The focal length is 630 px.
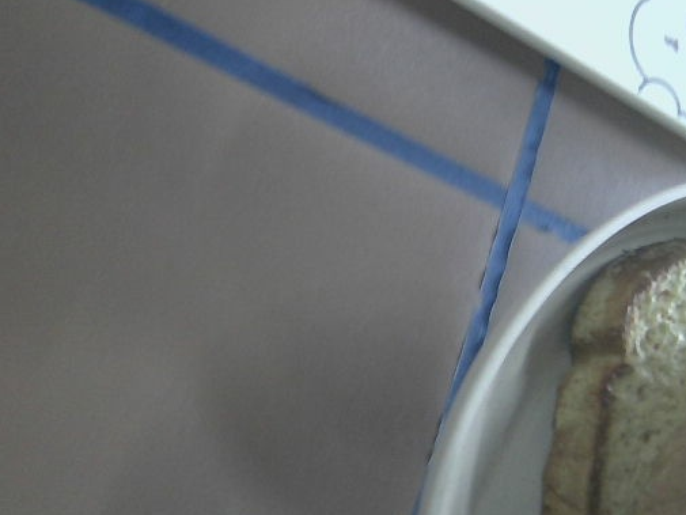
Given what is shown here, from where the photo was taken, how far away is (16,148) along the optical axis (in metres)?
0.202

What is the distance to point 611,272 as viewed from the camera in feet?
0.580

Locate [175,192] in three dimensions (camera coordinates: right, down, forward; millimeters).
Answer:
(-58, -23, 221)

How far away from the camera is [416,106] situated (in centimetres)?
25.6

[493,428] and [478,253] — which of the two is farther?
[478,253]

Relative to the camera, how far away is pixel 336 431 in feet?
0.798

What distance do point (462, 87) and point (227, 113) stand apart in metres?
0.101

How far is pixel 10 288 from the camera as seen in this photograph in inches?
7.94

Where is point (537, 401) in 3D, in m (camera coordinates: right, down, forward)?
(0.055, 0.041, 0.177)

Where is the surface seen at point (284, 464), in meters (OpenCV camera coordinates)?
(-0.021, 0.076, 0.235)

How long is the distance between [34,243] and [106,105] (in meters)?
0.051

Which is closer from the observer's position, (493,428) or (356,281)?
(493,428)

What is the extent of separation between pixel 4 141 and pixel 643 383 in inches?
7.86

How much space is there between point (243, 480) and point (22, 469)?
2.81 inches

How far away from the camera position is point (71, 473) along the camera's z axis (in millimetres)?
208

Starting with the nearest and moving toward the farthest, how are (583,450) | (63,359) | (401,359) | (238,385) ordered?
(583,450), (63,359), (238,385), (401,359)

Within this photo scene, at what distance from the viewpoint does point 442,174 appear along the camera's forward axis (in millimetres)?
261

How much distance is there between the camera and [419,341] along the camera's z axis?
25.7 cm

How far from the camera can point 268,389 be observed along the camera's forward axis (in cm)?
23.3

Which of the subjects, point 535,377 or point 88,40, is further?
point 88,40

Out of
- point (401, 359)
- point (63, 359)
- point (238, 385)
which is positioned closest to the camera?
point (63, 359)

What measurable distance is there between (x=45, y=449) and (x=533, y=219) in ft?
0.685

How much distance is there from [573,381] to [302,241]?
0.110 metres
